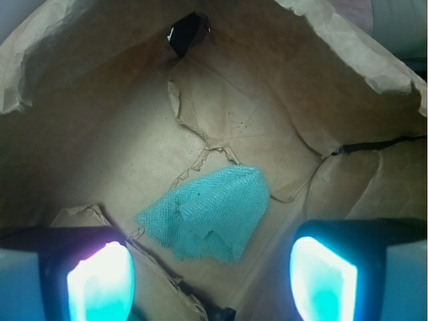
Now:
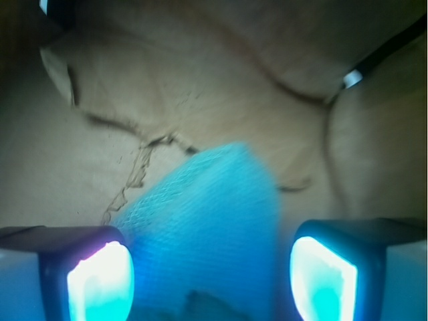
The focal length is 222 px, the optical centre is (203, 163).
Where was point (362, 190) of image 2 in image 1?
[316, 214]
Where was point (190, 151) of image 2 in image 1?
[231, 160]
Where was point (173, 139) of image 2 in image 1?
[224, 149]
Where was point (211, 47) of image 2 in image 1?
[265, 98]
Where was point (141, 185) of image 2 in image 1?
[199, 170]
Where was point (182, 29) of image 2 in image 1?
[251, 81]
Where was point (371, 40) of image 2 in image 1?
[354, 139]
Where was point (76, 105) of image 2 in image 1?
[178, 117]
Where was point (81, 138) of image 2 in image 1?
[172, 132]
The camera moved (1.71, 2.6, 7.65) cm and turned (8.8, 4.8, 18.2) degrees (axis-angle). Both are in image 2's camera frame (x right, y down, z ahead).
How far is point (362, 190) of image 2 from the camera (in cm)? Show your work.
In image 1: (316, 214)
Lens distortion: too large to triangulate
Depth ≈ 9.0 cm
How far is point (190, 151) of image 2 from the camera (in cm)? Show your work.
In image 1: (231, 160)
Lens distortion: small
With the camera's turn undone = (231, 160) rotated by (-8.8, -4.8, -18.2) degrees = (216, 188)
Shift in y = 188 - 151 = 37 px
Pixels from centre = 188 - 163 = 25 px
Depth = (focal length × move down - pixels from centre × move ahead) / shift = (222 × 2.6 - 25 × 7.65) / 37 = (577.2 - 191.25) / 37 = 385.95 / 37 = 10.4 cm
